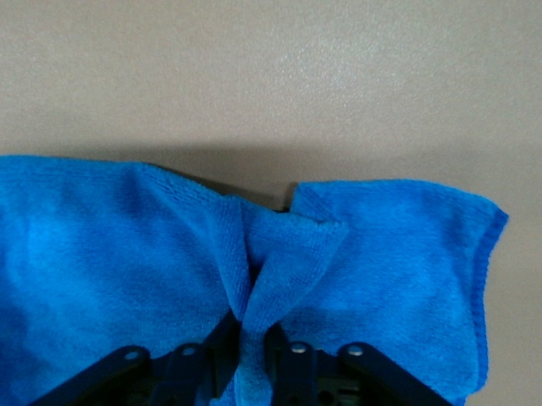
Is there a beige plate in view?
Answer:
No.
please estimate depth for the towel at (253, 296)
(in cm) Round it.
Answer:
12 centimeters.
